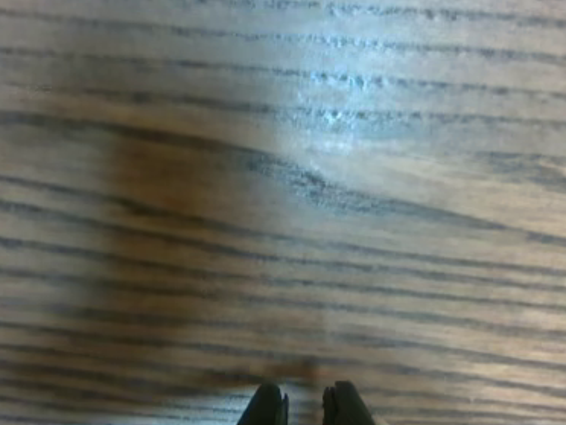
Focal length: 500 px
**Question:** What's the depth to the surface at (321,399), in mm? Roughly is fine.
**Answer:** 107 millimeters

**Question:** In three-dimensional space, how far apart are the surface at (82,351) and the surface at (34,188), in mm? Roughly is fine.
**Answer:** 33 millimeters

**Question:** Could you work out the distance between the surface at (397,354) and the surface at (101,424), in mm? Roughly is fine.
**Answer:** 65 millimeters

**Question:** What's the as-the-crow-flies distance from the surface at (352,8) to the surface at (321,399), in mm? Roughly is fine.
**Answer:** 82 millimeters

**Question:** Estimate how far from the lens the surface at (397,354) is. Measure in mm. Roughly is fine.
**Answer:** 108 millimeters

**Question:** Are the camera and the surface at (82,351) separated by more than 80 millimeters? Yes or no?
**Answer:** Yes

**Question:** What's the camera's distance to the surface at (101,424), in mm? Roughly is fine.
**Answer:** 101 millimeters

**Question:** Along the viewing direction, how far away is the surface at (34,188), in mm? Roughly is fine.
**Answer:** 94 millimeters

